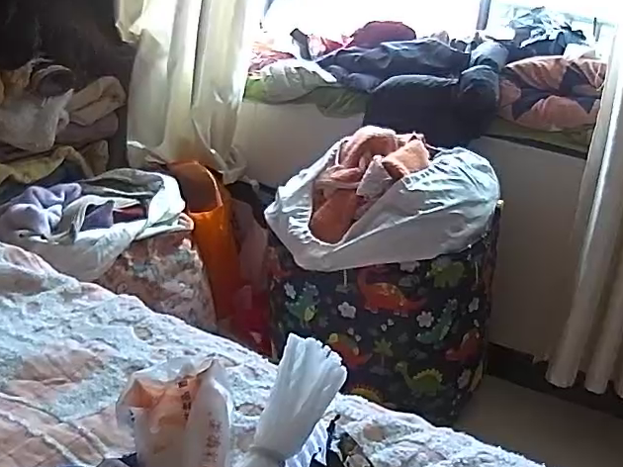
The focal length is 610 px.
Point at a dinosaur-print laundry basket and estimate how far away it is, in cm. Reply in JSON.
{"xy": [406, 326], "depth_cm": 125.5}
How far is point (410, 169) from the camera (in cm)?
123.2
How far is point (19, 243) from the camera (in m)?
1.192
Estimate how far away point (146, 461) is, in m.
0.291
